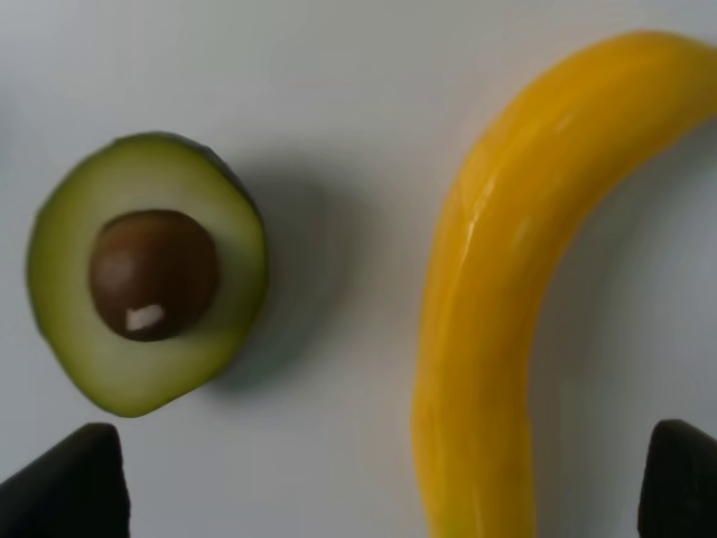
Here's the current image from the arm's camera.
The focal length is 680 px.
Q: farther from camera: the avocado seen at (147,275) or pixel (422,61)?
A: Pixel (422,61)
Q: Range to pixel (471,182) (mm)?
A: 212 mm
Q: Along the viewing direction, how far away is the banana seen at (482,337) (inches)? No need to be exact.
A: 8 in
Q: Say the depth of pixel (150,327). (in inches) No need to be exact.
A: 7 in
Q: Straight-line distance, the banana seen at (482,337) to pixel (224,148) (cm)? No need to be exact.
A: 11 cm
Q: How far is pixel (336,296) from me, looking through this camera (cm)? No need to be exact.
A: 24 cm
